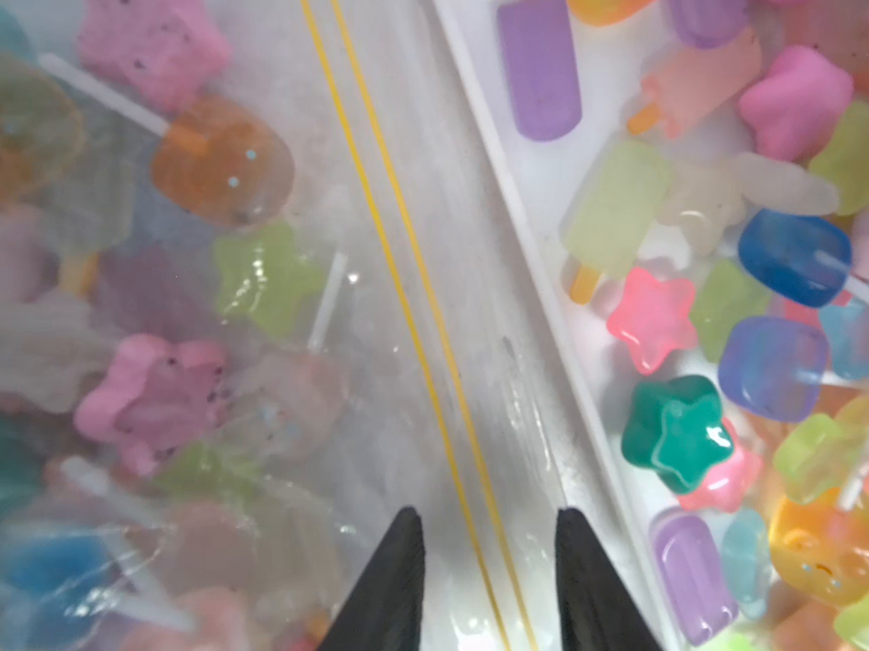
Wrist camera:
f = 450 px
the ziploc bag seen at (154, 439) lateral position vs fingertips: Left: 6.4 cm.
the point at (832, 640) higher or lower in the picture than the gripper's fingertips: Lower.
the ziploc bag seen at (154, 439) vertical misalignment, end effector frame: Up: 2.5 cm.
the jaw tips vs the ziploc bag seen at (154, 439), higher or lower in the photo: Lower.
